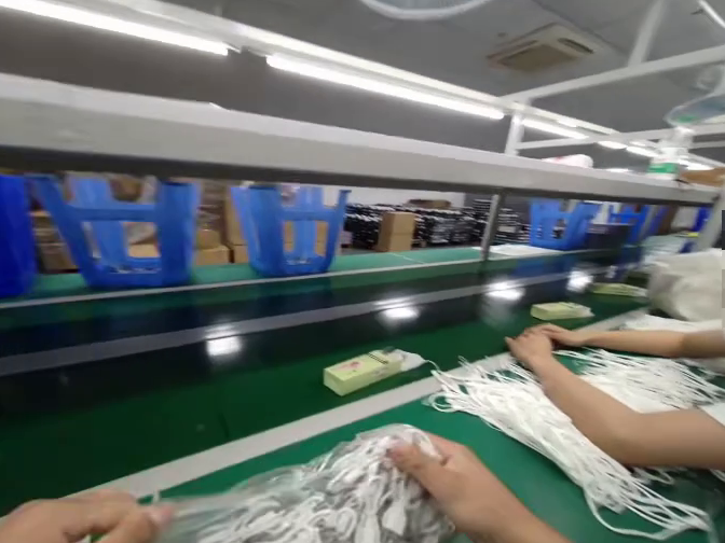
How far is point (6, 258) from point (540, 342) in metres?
1.431

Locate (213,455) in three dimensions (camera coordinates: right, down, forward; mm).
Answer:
(-187, 307, 409)

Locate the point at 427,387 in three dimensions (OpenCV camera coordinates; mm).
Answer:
(117, 276, 595)

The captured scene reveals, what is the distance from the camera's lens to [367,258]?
157.8 centimetres

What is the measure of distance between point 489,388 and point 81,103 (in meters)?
0.695

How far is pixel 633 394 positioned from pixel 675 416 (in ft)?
0.725

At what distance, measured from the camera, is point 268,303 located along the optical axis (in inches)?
55.47

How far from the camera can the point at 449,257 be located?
179.2cm

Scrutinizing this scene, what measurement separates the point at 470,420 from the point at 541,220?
8.813ft

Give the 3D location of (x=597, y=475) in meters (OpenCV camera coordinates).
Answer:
(0.285, 0.329, 0.398)

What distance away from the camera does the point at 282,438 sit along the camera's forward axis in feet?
1.473

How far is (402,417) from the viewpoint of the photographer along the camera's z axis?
1.690 ft

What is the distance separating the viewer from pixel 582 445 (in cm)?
43.3

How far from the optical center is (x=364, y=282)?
1.522 m

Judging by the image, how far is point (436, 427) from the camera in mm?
501

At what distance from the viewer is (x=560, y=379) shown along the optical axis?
1.863ft

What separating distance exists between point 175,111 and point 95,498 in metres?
0.361
